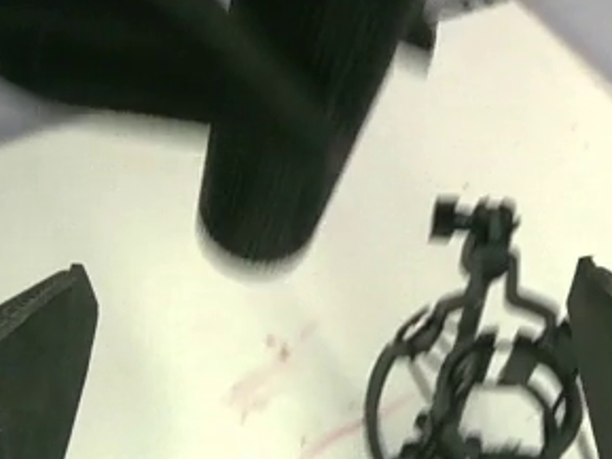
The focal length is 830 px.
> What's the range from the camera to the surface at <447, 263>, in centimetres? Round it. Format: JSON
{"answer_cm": 71}
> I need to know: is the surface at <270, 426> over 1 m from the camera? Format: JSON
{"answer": false}
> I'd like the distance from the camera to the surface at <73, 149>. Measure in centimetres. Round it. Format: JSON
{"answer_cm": 80}
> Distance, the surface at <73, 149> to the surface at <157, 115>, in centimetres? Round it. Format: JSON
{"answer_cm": 65}
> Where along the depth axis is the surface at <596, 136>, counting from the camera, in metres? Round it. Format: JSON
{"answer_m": 0.80}
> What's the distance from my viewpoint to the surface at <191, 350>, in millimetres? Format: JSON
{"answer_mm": 664}
